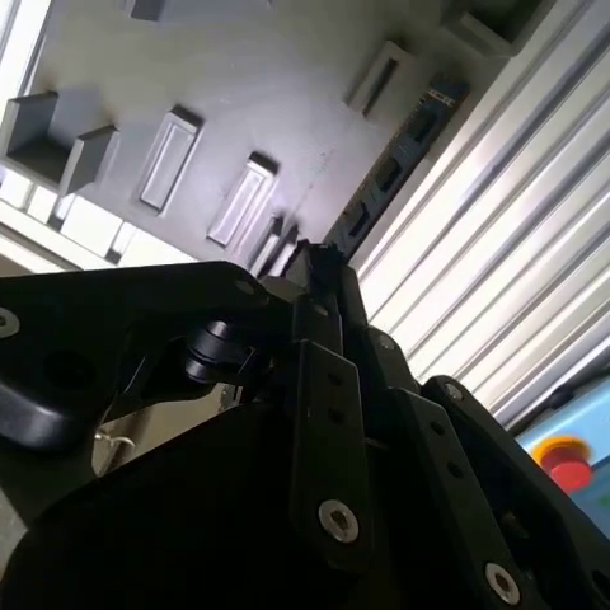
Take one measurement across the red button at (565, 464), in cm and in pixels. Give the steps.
Actual size ≈ 2.9 cm
Edges: (555, 447), (579, 489)
Apparent size = √((579 − 555)² + (489 − 447)²) = 48 px
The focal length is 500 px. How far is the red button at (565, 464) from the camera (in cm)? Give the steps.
Distance = focal length × actual size / apparent size = 500 × 2.9 / 48 = 30.2 cm
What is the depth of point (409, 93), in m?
0.259
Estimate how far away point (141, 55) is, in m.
0.255
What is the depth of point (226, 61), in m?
0.255
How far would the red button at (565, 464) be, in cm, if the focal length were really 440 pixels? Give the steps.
Distance = focal length × actual size / apparent size = 440 × 2.9 / 48 = 26.6 cm
